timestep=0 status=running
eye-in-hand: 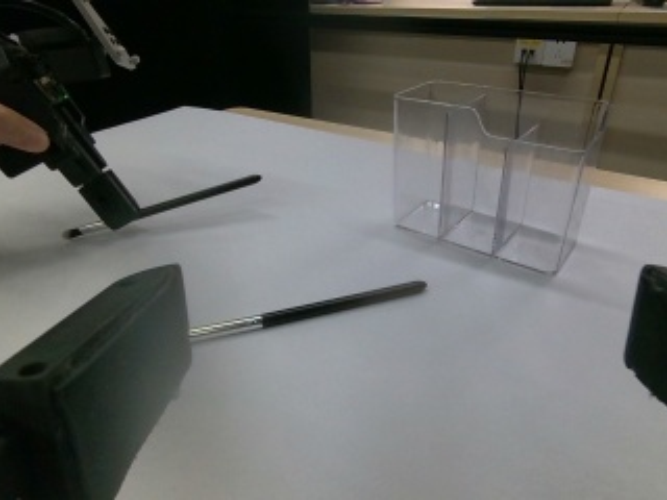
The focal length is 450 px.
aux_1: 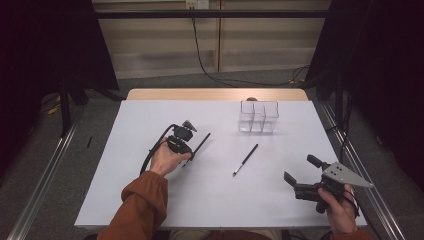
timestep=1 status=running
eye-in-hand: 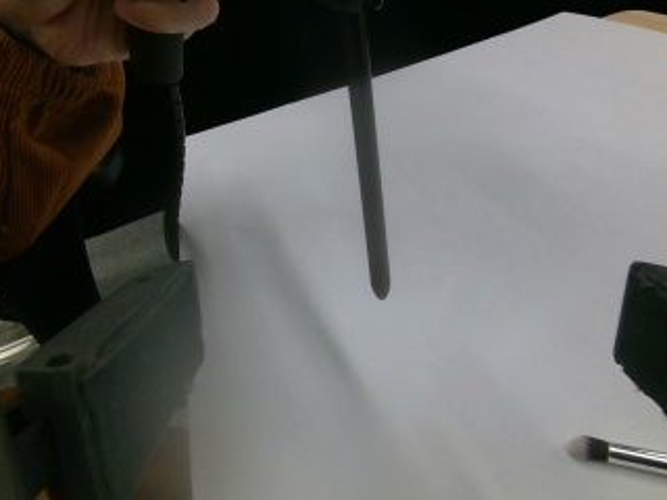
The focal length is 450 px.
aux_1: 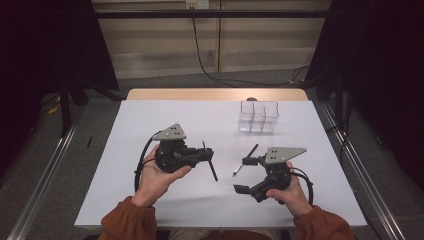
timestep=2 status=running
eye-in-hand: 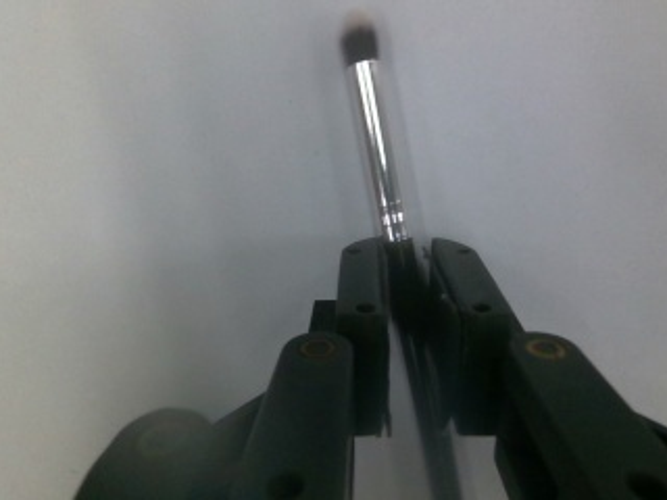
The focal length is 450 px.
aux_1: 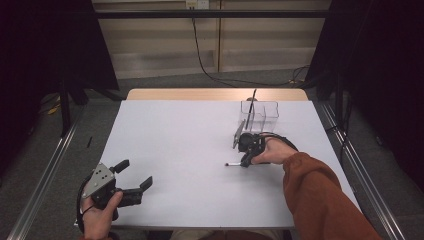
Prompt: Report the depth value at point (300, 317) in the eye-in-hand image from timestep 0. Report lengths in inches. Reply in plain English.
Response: Around 10.5 in.

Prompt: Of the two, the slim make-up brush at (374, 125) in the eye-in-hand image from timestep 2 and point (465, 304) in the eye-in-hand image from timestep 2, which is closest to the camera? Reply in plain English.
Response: It's point (465, 304) in the eye-in-hand image from timestep 2.

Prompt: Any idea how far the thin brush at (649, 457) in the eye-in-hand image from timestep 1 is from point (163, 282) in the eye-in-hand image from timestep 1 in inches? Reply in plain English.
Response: It comes to 7.2 in.

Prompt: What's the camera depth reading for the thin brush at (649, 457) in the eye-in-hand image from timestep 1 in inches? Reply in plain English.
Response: The thin brush at (649, 457) in the eye-in-hand image from timestep 1 sits about 6.3 in away.

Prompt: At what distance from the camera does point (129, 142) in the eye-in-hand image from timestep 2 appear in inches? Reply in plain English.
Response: I'd estimate 4.5 in.

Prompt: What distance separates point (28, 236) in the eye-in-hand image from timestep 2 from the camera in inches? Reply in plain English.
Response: About 4.7 in.

